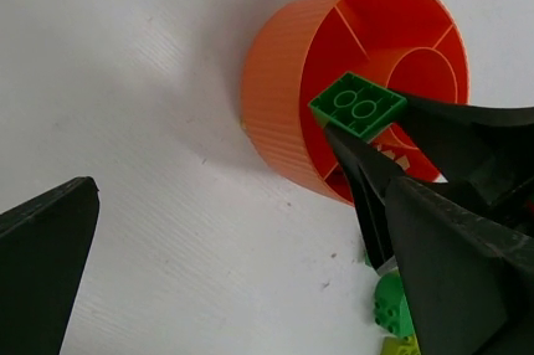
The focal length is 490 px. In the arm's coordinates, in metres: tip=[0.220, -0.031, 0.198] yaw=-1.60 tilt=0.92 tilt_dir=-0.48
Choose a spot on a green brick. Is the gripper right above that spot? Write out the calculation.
Green brick: at (393, 302)
Going straight down, the gripper lands at: (101, 137)
Gap right in the image ≈ 0.248 m
Gap up in the image ≈ -0.164 m
Image right, in the arm's axes = (cos(yaw), sin(yaw)) = (cos(-1.60), sin(-1.60)) = (-0.029, -1.000)
Image up, in the arm's axes = (-sin(yaw), cos(yaw)) = (1.000, -0.029)
Move = gap right × image right + gap up × image up = 0.248 × (-0.029, -1.000) + (-0.164) × (1.000, -0.029) = (-0.171, -0.243) m
Target = tip + move = (0.220, -0.031) + (-0.171, -0.243) = (0.049, -0.274) m
Distance to move = √((-0.171)² + (-0.243)²) = 0.297 m
Lined up (within 0.02 m)? 0.297 ≥ 0.02, so no
